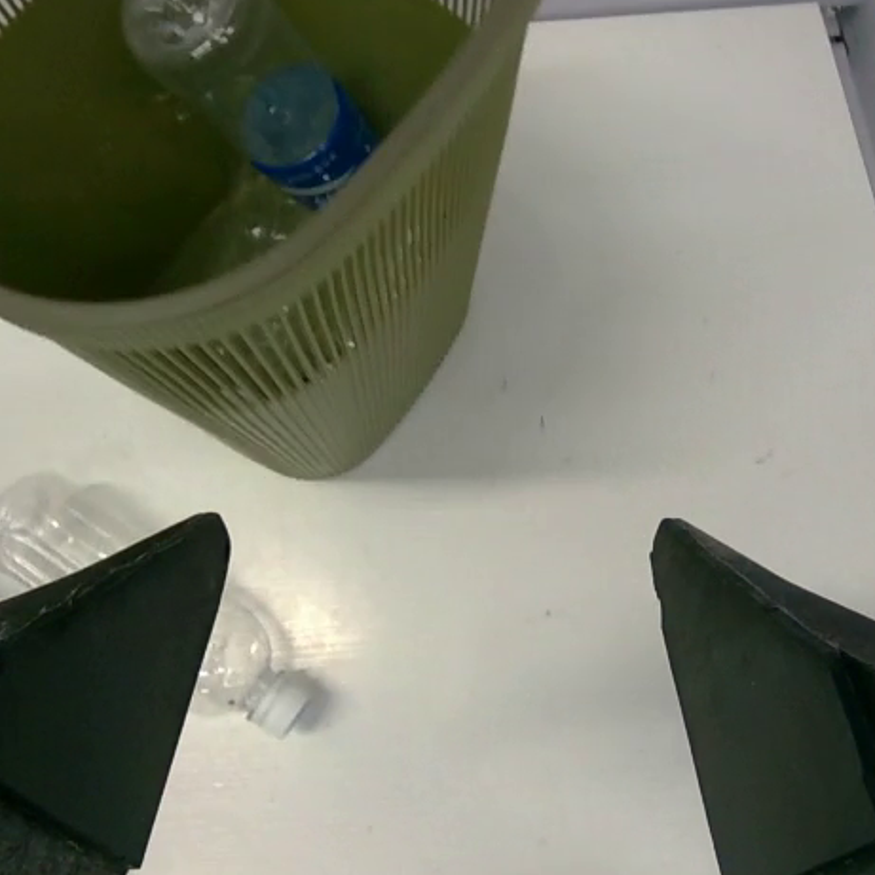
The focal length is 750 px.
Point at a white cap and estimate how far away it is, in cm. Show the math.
Pixel: (289, 693)
Edges: (264, 731), (300, 675)
Apparent span = sqrt((300 - 264)^2 + (731 - 675)^2) = 67 px
Actual span ≈ 3.8 cm
Depth = focal length * actual span / apparent span = 750 * 3.8 / 67 = 42.5 cm
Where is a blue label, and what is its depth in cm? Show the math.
Pixel: (316, 179)
Edges: (284, 187), (360, 113)
Apparent span = sqrt((360 - 284)^2 + (187 - 113)^2) = 106 px
Actual span ≈ 5.8 cm
Depth = focal length * actual span / apparent span = 750 * 5.8 / 106 = 41.0 cm
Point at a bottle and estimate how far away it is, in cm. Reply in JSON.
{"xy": [50, 526], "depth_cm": 47.1}
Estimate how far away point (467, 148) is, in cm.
26.0
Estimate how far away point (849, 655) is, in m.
0.08
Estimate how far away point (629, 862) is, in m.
0.43
